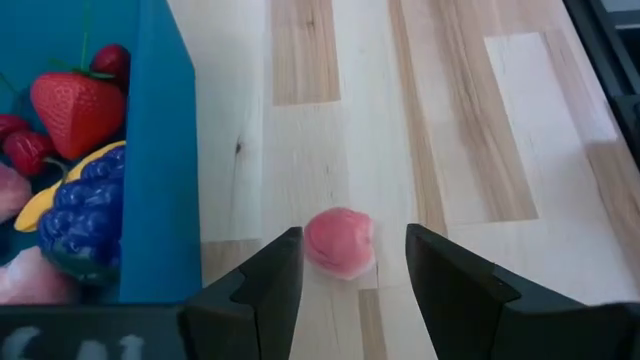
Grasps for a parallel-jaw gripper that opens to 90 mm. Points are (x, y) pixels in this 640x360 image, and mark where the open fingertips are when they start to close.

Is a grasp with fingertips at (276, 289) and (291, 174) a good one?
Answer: No

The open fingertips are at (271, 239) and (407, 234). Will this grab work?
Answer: Yes

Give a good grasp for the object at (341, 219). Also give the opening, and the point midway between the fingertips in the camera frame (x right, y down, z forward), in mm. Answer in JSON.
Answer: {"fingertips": [[284, 245], [394, 246]], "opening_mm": 49, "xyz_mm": [7, 28, 146]}

